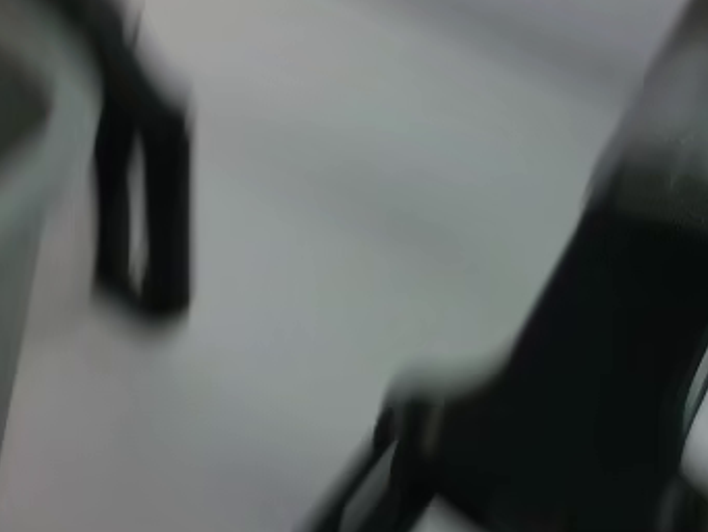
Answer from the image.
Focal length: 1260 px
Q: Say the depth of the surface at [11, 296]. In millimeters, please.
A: around 283 millimeters
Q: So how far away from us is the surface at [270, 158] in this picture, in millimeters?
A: around 657 millimeters
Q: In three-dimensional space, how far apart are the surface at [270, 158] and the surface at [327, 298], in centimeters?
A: around 10.9 centimeters
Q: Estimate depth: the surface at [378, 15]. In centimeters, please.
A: around 82.8 centimeters
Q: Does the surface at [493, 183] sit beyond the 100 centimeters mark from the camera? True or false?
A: false
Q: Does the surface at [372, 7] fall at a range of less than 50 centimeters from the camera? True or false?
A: false
